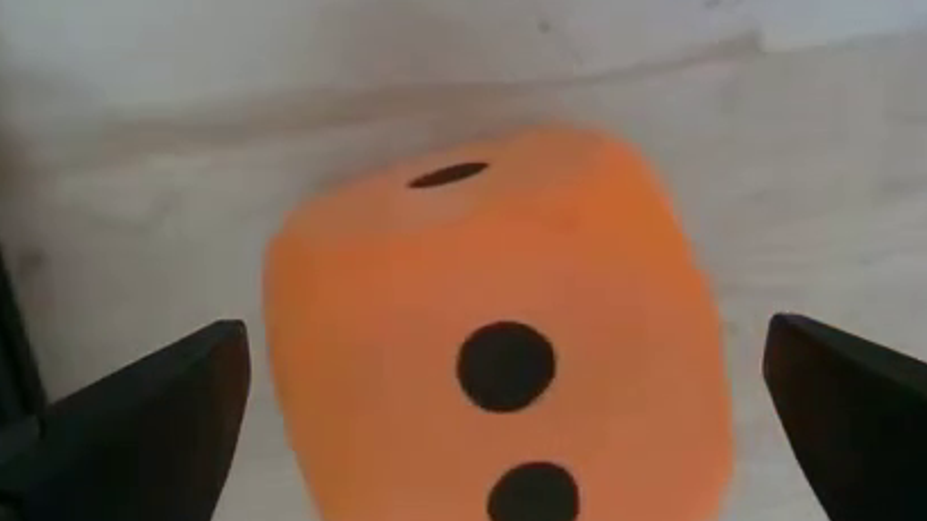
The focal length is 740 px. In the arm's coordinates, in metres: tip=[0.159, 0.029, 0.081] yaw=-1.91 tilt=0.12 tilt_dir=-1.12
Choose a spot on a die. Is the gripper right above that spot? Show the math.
Die: pixel (490, 309)
Where the gripper would land: (484, 296)
Error right in the image ≈ 0.001 m
Error up in the image ≈ -0.003 m
Image right, in the arm's axes = (cos(yaw), sin(yaw)) = (cos(-1.91), sin(-1.91)) = (-0.333, -0.943)
Image up, in the arm's axes = (-sin(yaw), cos(yaw)) = (0.943, -0.333)
Move = error right * image right + error up * image up = 0.001 * (-0.333, -0.943) + (-0.003) * (0.943, -0.333) = (-0.003, 0.000) m
Target = tip + move = (0.159, 0.029) + (-0.003, 0.000) = (0.156, 0.029) m
Length of the move = sqrt((-0.003)^2 + 0.000^2) = 0.003 m
Lined up (within 0.02 m)? 0.003 < 0.02, so yes
